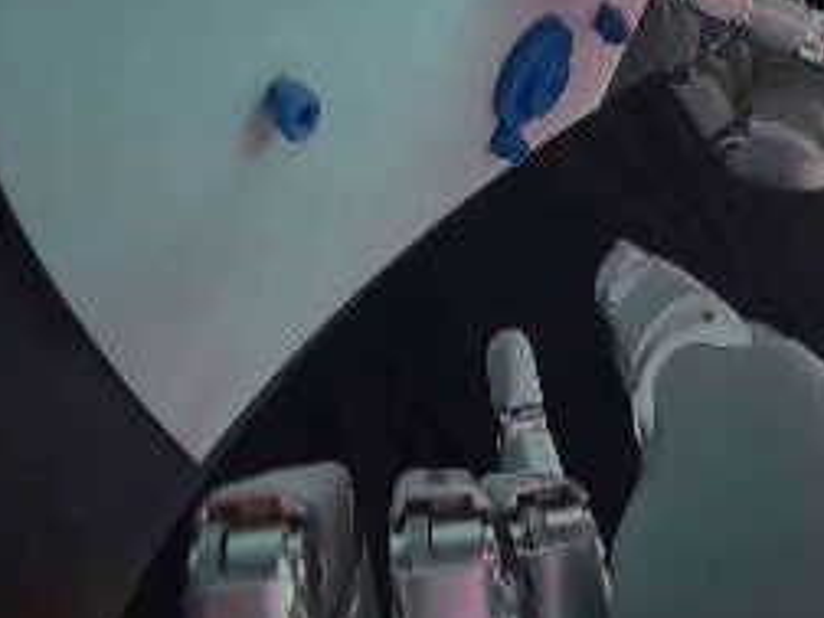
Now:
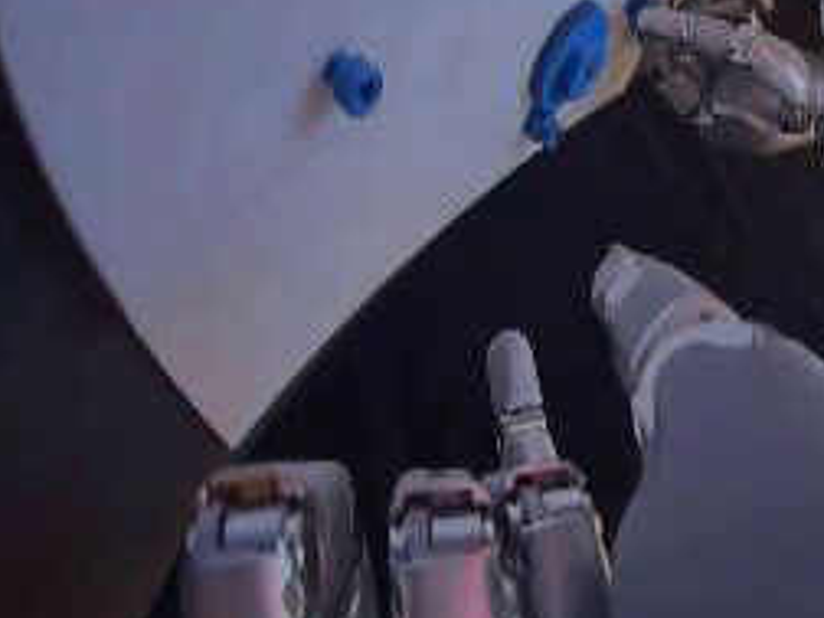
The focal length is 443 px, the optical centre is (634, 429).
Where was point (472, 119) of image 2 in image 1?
[430, 139]
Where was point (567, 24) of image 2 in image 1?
[527, 41]
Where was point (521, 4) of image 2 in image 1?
[473, 23]
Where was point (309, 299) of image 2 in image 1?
[268, 318]
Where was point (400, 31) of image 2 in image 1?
[342, 55]
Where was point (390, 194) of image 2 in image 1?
[347, 215]
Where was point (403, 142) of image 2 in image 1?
[357, 163]
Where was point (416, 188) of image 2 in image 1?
[375, 208]
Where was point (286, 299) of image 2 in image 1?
[244, 318]
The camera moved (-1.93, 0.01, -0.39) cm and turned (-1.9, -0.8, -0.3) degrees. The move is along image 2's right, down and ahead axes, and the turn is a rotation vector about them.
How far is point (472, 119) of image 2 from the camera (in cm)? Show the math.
In image 1: (430, 139)
Lens distortion: too large to triangulate
Depth: about 20.0 cm
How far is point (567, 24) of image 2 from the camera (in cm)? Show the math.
In image 1: (527, 41)
Lens distortion: too large to triangulate
Depth: about 20.1 cm
